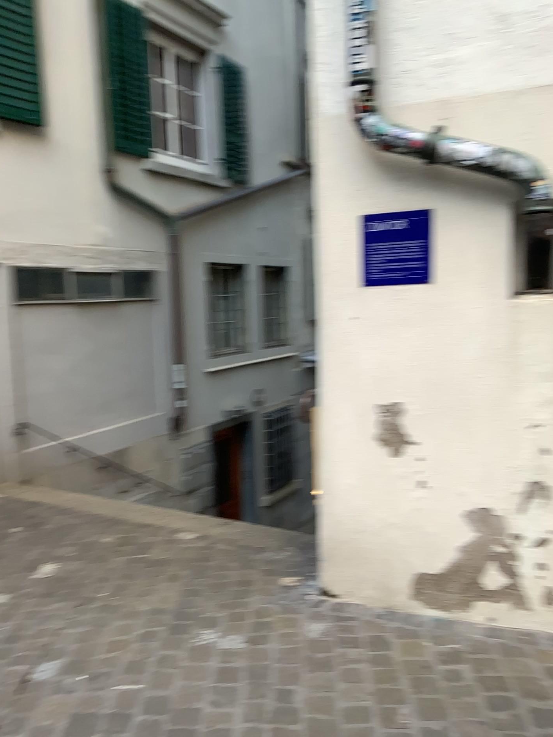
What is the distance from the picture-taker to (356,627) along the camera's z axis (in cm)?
243

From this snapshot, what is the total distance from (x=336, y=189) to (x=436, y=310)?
0.62 m

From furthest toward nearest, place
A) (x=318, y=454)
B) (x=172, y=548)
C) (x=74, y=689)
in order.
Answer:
(x=172, y=548) > (x=318, y=454) > (x=74, y=689)

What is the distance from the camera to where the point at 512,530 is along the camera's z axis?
2385 mm

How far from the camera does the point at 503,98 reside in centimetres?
225

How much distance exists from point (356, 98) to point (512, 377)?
1.23 metres

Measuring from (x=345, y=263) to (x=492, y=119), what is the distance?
74cm

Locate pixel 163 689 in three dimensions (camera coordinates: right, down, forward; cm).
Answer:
(-37, 106, 208)

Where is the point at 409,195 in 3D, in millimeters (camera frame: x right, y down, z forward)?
(511, -663, 2400)

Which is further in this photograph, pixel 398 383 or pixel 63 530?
pixel 63 530

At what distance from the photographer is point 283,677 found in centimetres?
214

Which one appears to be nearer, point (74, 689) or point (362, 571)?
point (74, 689)

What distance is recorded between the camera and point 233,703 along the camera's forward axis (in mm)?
2017

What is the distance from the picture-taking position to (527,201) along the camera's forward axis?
219 centimetres

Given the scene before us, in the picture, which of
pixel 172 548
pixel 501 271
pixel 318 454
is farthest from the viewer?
pixel 172 548

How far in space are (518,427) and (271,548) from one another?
150 centimetres

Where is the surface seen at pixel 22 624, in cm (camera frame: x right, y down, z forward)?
(-100, 101, 248)

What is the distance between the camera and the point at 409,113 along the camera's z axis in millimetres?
2377

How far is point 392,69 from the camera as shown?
2.38 meters

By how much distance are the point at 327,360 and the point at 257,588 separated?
1.06m

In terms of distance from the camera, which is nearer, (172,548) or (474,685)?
(474,685)

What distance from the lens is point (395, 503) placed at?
2.54 m

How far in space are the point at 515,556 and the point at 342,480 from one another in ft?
2.35
